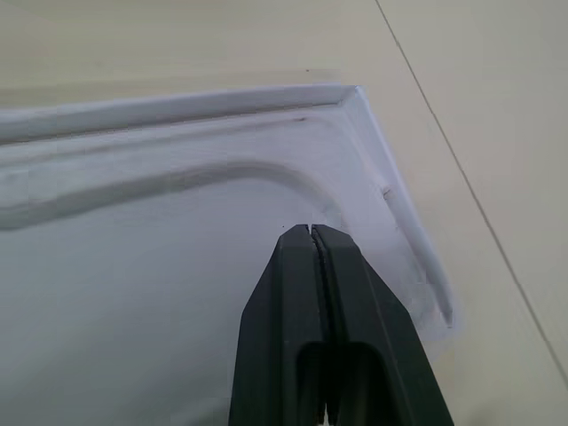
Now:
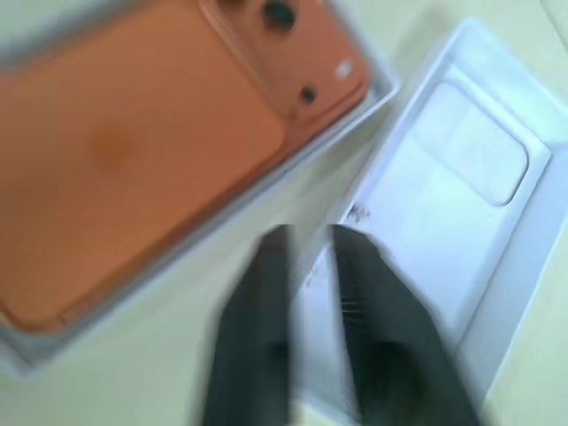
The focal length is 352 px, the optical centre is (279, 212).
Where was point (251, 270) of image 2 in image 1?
on the gripper
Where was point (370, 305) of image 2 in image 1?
on the gripper
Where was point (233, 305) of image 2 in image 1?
on the gripper
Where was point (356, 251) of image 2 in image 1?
on the gripper
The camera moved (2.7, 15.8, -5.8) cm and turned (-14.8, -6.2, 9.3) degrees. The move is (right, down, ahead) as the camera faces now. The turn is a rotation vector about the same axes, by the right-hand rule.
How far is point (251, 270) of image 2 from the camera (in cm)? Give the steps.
In image 1: it moves with the camera, so can't triangulate
Depth ≈ 7.8 cm
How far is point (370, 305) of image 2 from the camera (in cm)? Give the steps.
In image 1: it moves with the camera, so can't triangulate
Depth ≈ 6.5 cm
